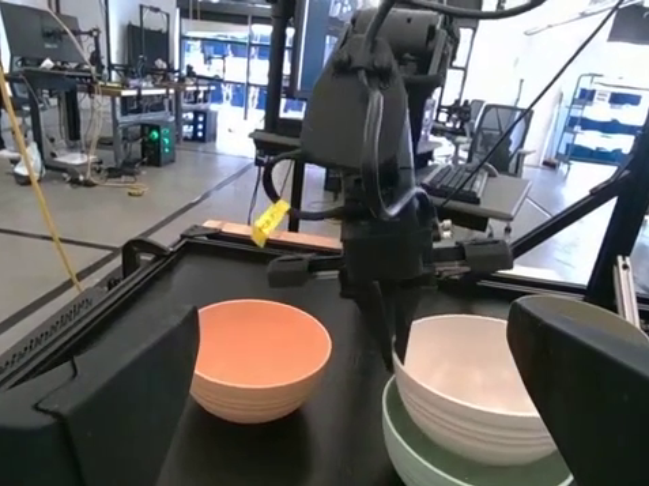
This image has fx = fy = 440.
Input: Side offset from my fingertips to the pink bowl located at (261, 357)?
Output: left 2.7 inches
Input: How far is the pink bowl in front of your fingers, counting only the direction they point?
Output: 12.1 inches
Input: Which direction along the image's vertical axis must the gripper shift to point at the pink bowl?
Output: down
